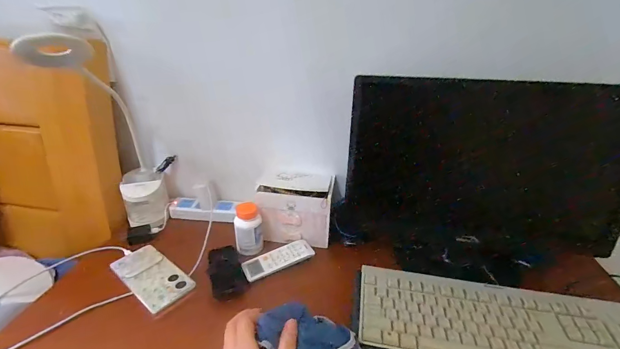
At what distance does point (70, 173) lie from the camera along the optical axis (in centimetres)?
61.4

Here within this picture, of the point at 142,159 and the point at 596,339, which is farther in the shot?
the point at 142,159

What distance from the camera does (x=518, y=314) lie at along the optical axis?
45.9cm

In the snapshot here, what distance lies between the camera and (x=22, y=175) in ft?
2.24

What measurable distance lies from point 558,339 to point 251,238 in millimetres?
497

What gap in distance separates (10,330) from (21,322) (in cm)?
1.4

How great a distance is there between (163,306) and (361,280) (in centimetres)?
32.3

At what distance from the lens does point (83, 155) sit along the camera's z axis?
597 mm

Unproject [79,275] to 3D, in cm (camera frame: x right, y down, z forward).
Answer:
(-41.6, 18.1, 54.7)

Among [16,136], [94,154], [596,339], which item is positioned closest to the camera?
[596,339]

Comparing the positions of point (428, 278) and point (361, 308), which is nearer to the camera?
point (361, 308)

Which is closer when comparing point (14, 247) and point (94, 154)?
point (94, 154)

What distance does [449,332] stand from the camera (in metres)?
0.44

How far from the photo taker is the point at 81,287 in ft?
1.77

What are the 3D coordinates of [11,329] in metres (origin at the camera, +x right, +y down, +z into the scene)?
(-0.461, 0.239, 0.469)

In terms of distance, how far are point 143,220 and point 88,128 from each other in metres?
0.22

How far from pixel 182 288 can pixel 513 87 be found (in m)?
0.61

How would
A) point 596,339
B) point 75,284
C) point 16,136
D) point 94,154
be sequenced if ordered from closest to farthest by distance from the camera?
point 596,339 → point 75,284 → point 94,154 → point 16,136

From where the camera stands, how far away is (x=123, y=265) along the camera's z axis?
1.806 ft

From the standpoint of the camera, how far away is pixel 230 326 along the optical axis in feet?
1.27

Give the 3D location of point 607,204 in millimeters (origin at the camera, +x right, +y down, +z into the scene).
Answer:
(472, 48, 481)

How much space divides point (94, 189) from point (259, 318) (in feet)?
1.51

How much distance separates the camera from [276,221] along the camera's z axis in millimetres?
608
